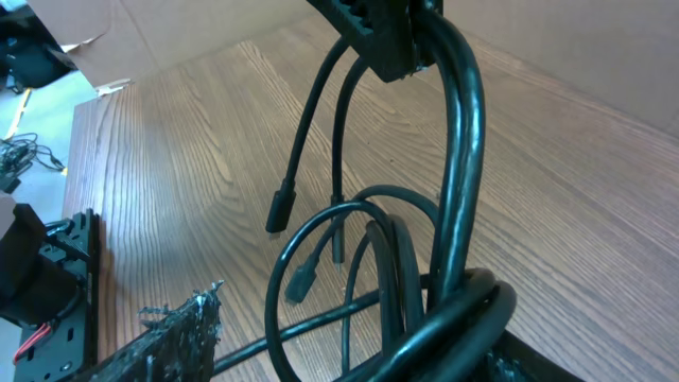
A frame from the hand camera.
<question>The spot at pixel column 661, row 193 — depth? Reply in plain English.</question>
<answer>I'd say 39.4cm.</answer>
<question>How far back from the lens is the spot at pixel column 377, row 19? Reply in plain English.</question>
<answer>9.4cm from the camera.</answer>
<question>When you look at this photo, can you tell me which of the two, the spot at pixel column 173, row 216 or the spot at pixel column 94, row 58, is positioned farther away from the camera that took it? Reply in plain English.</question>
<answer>The spot at pixel column 94, row 58 sits farther back.</answer>
